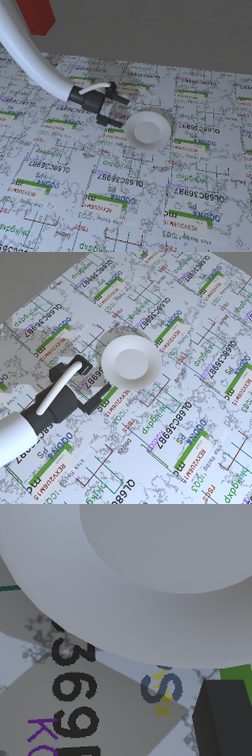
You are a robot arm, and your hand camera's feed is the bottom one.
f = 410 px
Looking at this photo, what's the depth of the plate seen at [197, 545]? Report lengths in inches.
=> 6.6
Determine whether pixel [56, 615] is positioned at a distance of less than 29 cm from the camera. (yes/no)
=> Yes.
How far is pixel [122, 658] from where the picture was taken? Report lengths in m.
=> 0.156
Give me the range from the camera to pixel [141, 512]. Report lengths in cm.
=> 17.5
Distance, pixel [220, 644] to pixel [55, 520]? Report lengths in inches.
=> 3.3
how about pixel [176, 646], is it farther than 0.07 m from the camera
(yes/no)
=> Yes.
